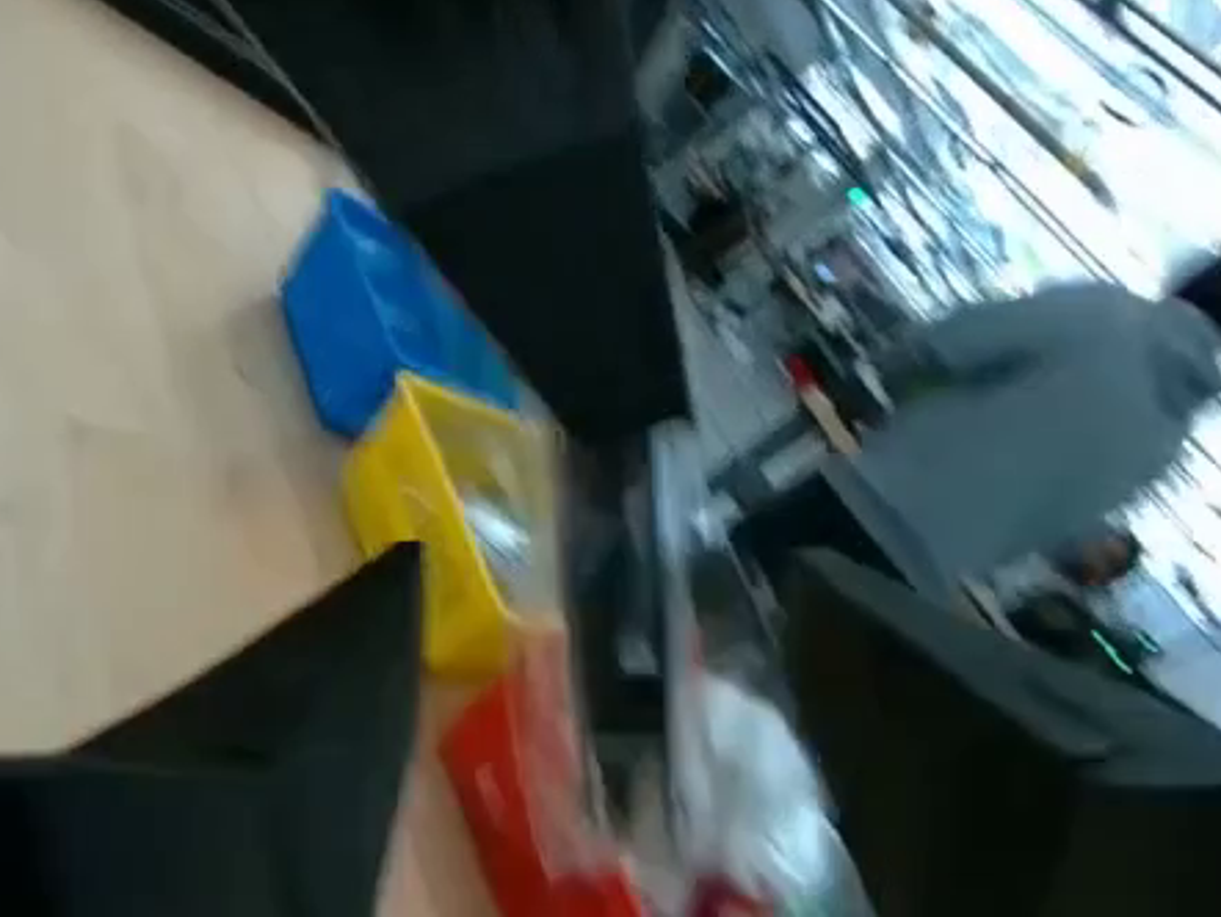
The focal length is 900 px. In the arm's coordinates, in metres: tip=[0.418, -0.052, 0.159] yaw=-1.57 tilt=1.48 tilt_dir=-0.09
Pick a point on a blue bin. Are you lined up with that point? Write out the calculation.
Blue bin: pixel (377, 313)
Where the gripper would land if lowered straight down: (600, 576)
Gap right in the image ≈ -0.002 m
Gap up in the image ≈ 0.265 m
Image right, in the arm's axes = (cos(yaw), sin(yaw)) = (cos(-1.57), sin(-1.57)) = (0.001, -1.000)
Image up, in the arm's axes = (-sin(yaw), cos(yaw)) = (1.000, 0.001)
Move = gap right × image right + gap up × image up = -0.002 × (0.001, -1.000) + 0.265 × (1.000, 0.001) = (0.265, 0.002) m
Target = tip + move = (0.418, -0.052) + (0.265, 0.002) = (0.683, -0.050) m
Length of the move = √(0.265² + 0.002²) = 0.265 m
Lined up (within 0.02 m)? 0.265 ≥ 0.02, so no
